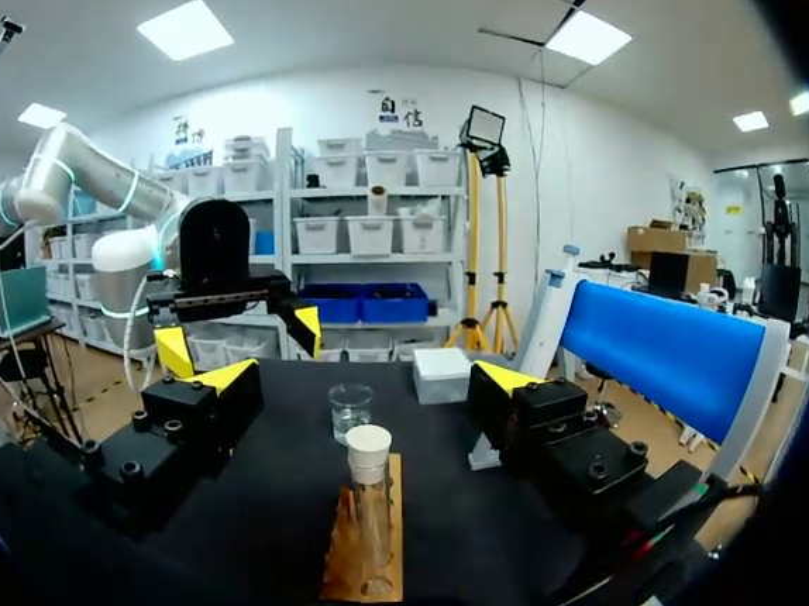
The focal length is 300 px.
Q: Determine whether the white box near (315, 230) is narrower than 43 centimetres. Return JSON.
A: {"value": true}
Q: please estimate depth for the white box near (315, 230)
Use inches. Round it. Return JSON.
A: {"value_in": 73}
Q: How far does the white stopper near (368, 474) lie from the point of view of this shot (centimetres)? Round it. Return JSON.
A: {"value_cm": 12}
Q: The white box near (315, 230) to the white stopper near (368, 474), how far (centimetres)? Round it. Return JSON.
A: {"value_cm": 179}
